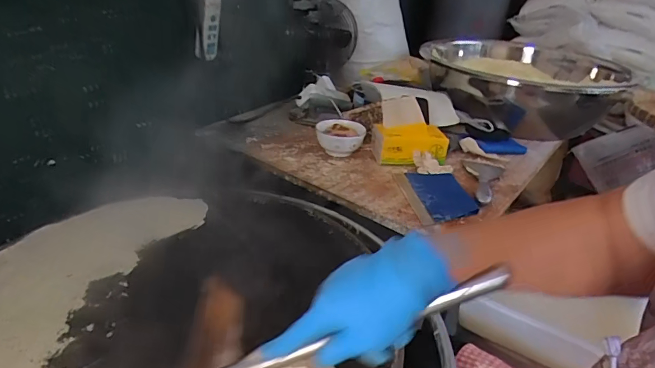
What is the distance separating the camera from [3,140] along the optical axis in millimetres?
854

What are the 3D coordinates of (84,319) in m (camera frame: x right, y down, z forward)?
(-0.298, 0.166, 0.512)

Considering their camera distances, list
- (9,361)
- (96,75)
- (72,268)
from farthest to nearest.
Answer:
(96,75)
(72,268)
(9,361)

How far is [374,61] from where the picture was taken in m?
1.548

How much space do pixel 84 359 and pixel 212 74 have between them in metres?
1.088

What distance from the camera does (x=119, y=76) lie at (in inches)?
43.24

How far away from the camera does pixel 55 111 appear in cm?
93.9

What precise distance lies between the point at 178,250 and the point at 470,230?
17.79 inches

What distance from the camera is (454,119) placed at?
1094 millimetres

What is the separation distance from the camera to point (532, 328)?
0.724 meters

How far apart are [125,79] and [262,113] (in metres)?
0.373

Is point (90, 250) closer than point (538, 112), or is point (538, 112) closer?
point (90, 250)

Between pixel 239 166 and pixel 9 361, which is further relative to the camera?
pixel 239 166

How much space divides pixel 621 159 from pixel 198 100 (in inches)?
61.26

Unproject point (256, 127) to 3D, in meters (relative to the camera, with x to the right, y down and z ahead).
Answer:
(-0.203, -0.161, 1.194)

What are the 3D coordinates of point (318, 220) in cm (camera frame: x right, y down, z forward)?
(-1.6, 6.4, 72.5)

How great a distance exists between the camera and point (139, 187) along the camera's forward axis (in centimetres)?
111.1

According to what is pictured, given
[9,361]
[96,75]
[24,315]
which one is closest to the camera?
[9,361]

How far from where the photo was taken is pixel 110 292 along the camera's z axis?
21.87 inches

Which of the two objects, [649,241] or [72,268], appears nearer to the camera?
[649,241]

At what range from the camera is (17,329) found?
49.4cm

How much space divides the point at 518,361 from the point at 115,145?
1.052 m

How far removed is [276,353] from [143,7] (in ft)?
3.261
